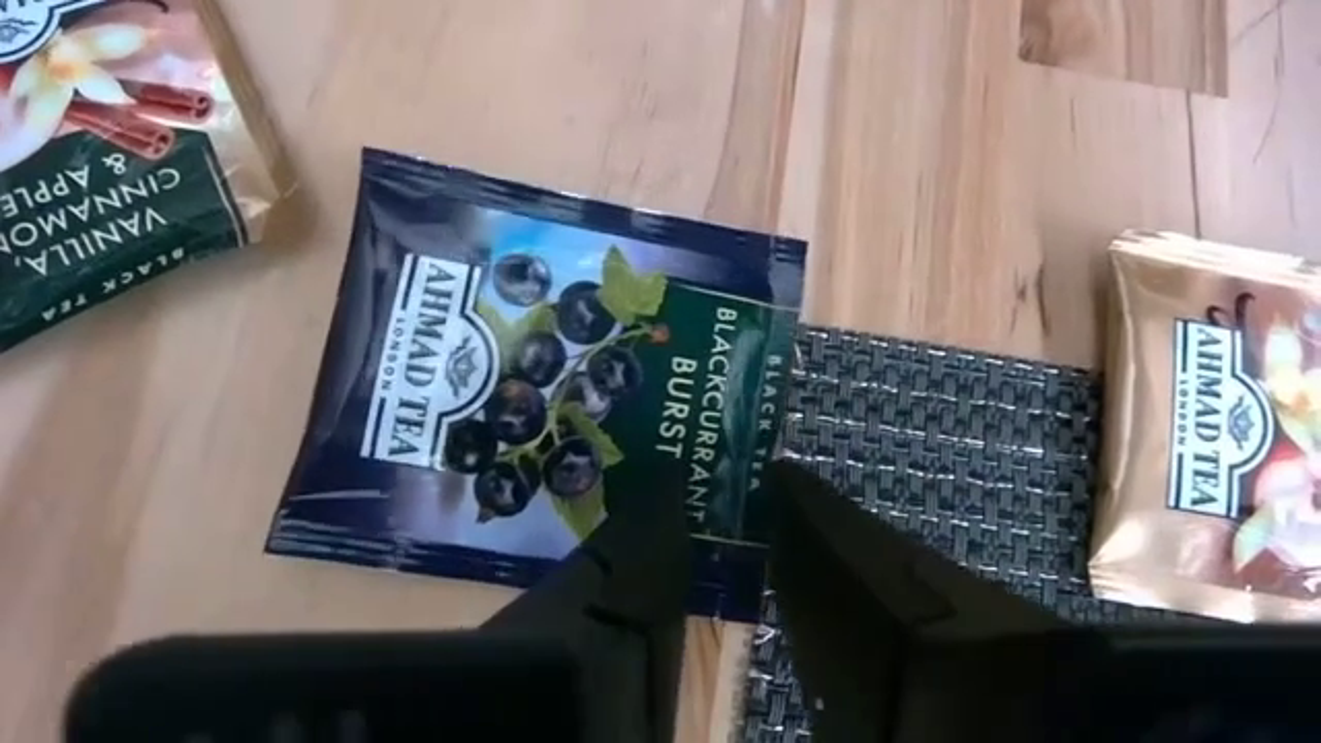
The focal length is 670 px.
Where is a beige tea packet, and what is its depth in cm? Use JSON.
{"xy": [1208, 514], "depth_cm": 11.4}
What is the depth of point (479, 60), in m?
0.12
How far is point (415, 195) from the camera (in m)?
0.11
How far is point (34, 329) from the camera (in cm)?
10.6
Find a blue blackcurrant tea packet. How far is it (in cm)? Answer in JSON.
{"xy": [558, 362], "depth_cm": 11.0}
